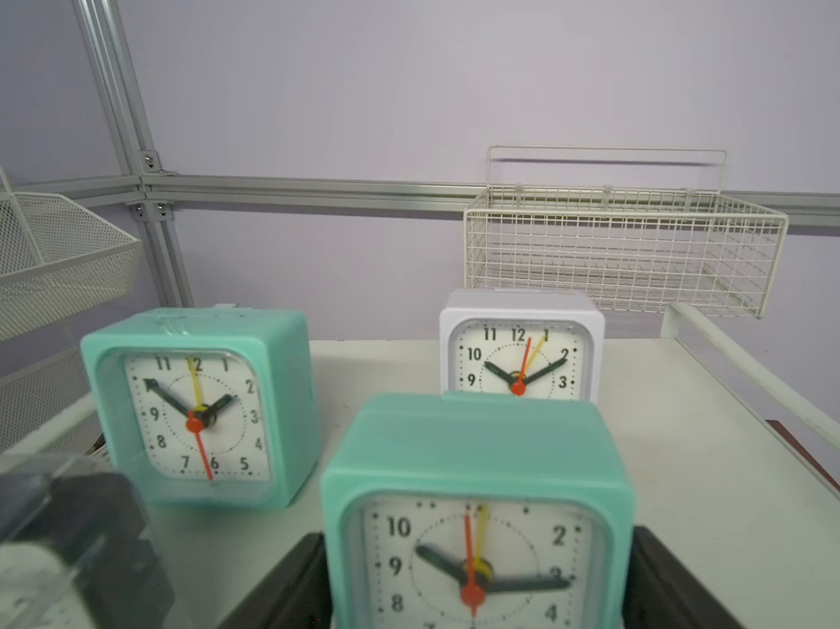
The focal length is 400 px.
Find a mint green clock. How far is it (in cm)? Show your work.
Location: (477, 493)
Endpoints: (325, 540), (630, 540)
Apparent size = 630 - 325 = 305 px
True size ≈ 5.5 cm
Distance = focal length · true size / apparent size = 400 · 5.5 / 305 = 7.2 cm
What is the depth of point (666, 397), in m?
0.20
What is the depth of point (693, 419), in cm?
18.8
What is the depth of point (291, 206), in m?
0.56
